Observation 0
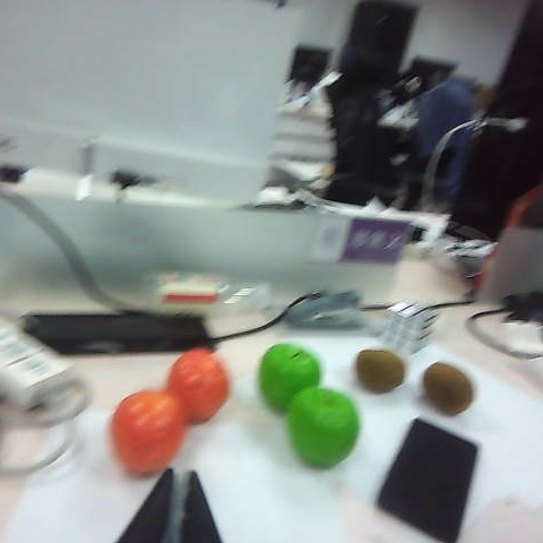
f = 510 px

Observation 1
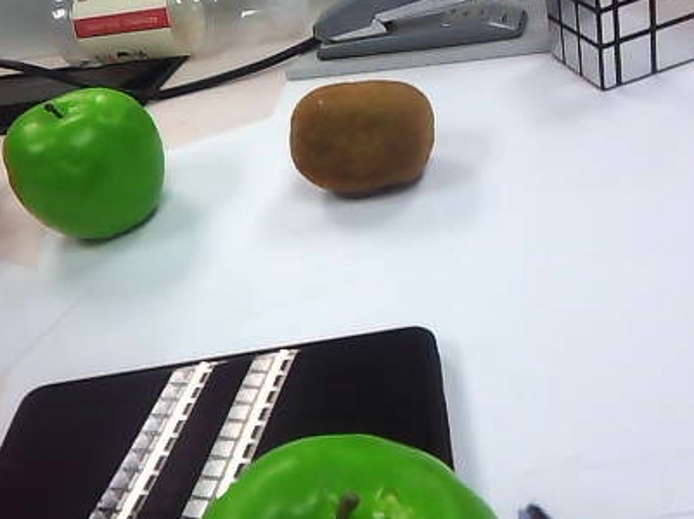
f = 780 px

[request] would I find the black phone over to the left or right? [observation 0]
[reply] right
